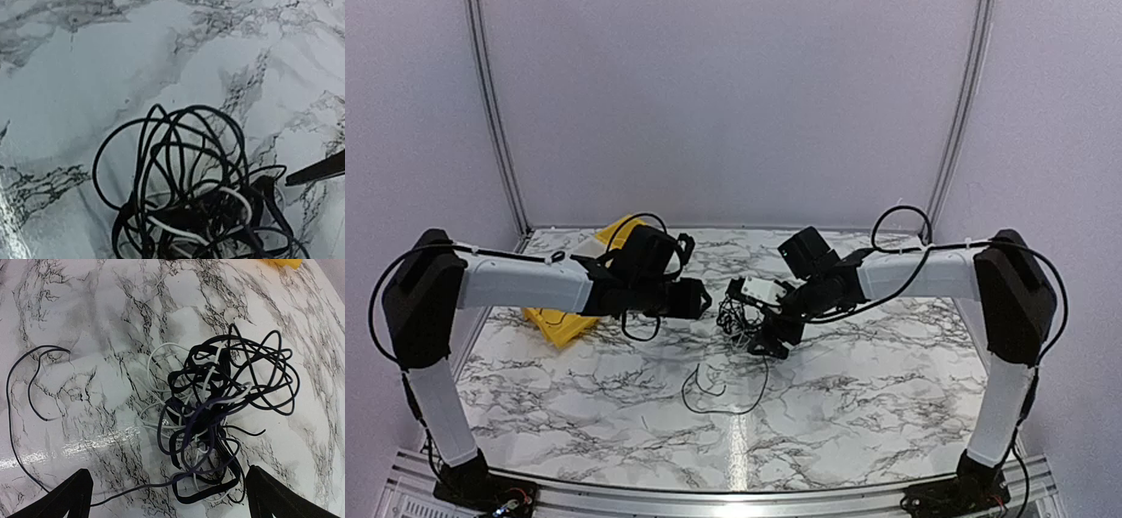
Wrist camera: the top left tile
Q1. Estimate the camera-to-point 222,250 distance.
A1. ~22.5 centimeters

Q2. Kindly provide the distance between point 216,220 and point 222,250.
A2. ~3.1 centimeters

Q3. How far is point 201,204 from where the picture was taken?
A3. ~20.8 centimeters

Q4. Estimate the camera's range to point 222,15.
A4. ~31.2 centimeters

